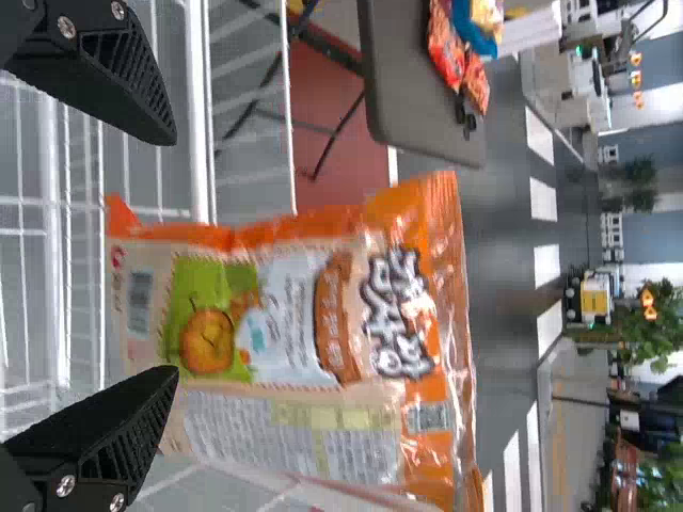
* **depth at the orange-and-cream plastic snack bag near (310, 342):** 0.19 meters
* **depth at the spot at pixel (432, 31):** 1.08 meters
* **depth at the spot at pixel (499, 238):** 4.06 meters
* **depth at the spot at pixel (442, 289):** 0.19 meters
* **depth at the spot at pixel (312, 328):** 0.19 meters
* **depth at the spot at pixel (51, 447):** 0.10 meters
